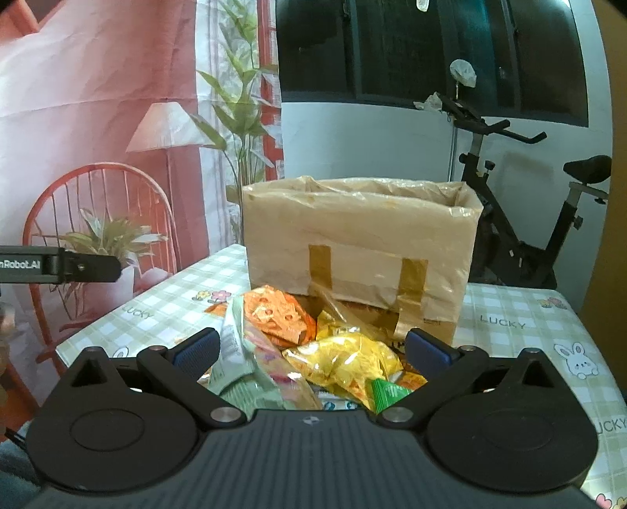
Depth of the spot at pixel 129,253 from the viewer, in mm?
585 millimeters.
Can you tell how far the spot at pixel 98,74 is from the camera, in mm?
396 millimeters.
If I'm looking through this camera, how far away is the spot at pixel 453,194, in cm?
41.8 centimeters.
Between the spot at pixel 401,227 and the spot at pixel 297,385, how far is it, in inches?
7.2 inches.
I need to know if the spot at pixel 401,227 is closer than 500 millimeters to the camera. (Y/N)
Y.
